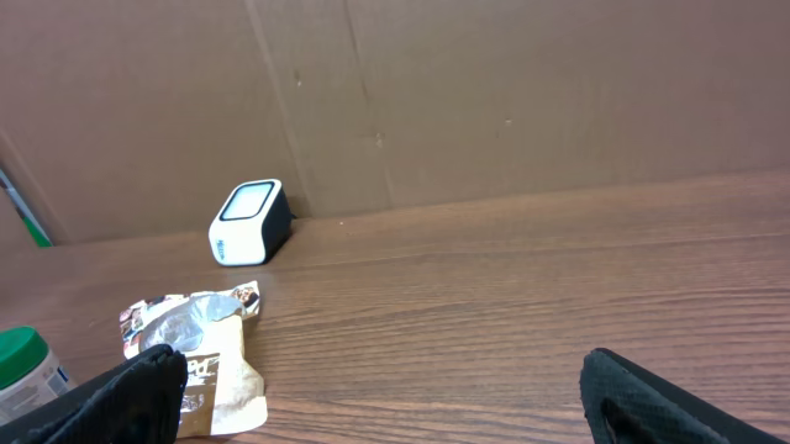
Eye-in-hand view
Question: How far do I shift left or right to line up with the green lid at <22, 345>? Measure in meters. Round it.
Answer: left by 0.32

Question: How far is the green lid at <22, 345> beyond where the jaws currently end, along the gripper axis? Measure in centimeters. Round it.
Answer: 19

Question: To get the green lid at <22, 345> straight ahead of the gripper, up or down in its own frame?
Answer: down

